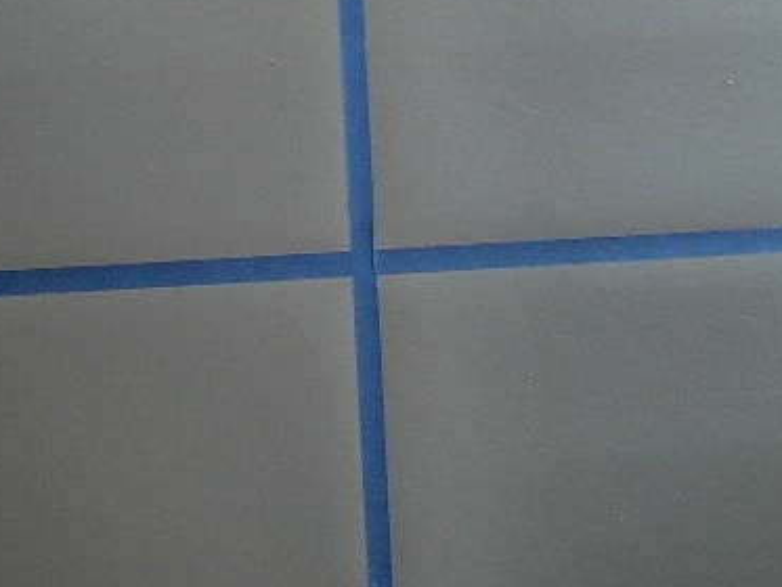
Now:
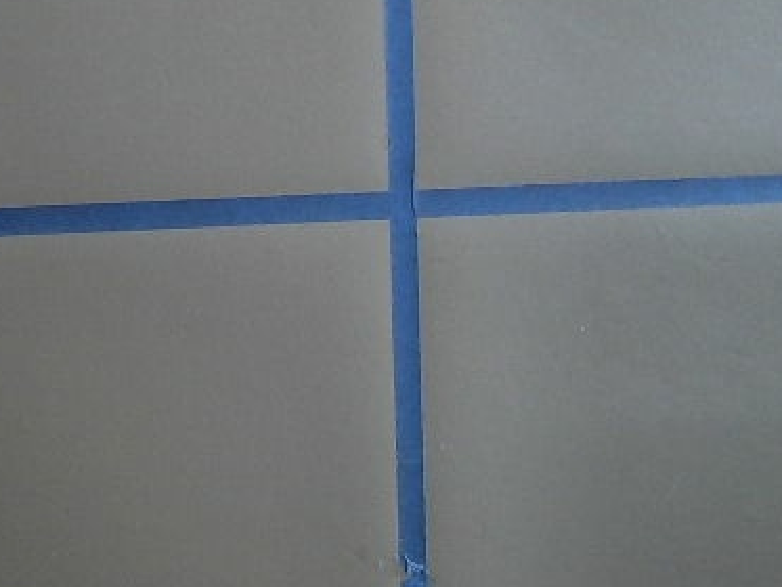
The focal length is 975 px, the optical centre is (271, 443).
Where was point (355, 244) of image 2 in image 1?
[321, 299]
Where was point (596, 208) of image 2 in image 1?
[540, 264]
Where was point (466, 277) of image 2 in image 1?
[423, 328]
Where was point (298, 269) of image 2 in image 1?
[269, 323]
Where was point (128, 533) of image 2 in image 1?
[116, 568]
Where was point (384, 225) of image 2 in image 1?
[347, 281]
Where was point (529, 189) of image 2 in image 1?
[478, 247]
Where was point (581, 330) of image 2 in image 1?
[530, 374]
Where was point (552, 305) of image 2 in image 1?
[503, 352]
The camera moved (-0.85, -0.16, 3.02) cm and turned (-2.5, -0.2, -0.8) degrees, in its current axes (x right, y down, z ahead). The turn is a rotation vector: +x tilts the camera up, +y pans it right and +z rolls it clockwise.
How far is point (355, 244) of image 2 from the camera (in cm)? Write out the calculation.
Same point in image 1: (321, 299)
Lens distortion: small
With the camera's turn undone = (321, 299) rotated by (2.5, 0.2, 0.8) degrees = (327, 256)
Parallax in x = 327 - 355 = -28 px
Pixels from centre = 327 - 271 = 56 px
Depth = (focal length × move right - pixels from centre × move ahead) / parallax = (975 × (-0.85) - 56 × 3.02) / (-28) = (-828.75 - 169.12) / (-28) = -997.87 / (-28) = 35.6 cm
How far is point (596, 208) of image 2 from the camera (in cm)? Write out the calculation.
Same point in image 1: (540, 264)
Lens distortion: small
With the camera's turn undone = (540, 264) rotated by (2.5, 0.2, 0.8) degrees = (549, 223)
Parallax in x = 549 - 596 = -47 px
Pixels from centre = 549 - 271 = 278 px
Depth = (focal length × move right - pixels from centre × move ahead) / parallax = (975 × (-0.85) - 278 × 3.02) / (-47) = (-828.75 - 839.56) / (-47) = -1668.31 / (-47) = 35.5 cm
